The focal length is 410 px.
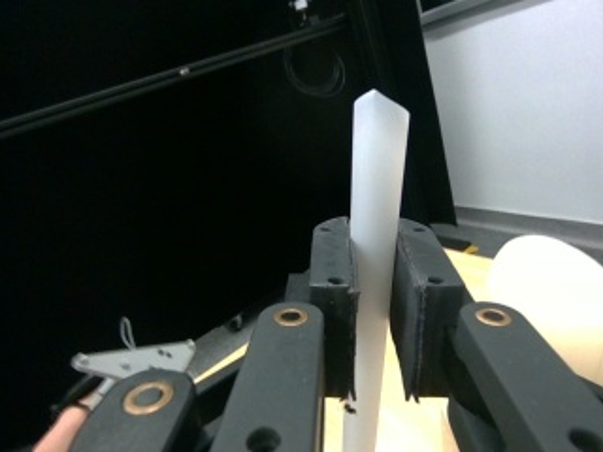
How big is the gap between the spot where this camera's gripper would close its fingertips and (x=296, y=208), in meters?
1.53

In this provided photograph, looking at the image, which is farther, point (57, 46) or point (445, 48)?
point (445, 48)

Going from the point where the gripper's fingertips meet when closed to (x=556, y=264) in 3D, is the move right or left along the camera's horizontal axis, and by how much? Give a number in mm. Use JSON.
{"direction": "right", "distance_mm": 104}

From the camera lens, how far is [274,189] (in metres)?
1.57

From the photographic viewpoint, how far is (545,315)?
0.18 meters

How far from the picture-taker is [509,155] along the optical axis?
1.60m

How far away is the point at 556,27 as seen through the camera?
1.25 meters

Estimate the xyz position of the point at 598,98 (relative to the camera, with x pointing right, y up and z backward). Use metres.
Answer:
(0.965, 0.414, -1.249)

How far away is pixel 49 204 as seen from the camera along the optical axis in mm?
1186

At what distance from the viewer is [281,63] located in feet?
4.83

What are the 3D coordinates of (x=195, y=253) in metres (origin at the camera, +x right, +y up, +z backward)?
(-0.366, -0.095, -1.453)

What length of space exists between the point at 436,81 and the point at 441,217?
612 millimetres

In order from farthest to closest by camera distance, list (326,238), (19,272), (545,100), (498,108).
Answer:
(498,108) → (545,100) → (19,272) → (326,238)

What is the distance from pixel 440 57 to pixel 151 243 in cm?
133.3

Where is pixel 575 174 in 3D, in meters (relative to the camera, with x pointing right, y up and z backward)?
(1.006, 0.191, -1.419)

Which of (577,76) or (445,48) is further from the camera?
(445,48)

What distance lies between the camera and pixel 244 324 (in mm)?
1678

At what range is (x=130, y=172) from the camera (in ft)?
4.20

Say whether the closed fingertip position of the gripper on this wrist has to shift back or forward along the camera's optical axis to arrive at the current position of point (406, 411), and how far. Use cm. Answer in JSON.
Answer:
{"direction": "forward", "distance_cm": 29.8}

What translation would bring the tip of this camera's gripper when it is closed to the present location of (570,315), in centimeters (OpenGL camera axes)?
(10.5, -3.2, -6.5)

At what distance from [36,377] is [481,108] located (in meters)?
1.80

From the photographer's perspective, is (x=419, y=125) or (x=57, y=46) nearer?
(x=57, y=46)

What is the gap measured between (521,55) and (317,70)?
0.73 meters

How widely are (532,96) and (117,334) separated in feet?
5.42

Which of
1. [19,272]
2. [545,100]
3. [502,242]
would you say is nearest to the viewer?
[19,272]

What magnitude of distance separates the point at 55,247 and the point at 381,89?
124.5 centimetres

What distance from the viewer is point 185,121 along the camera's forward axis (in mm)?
1336
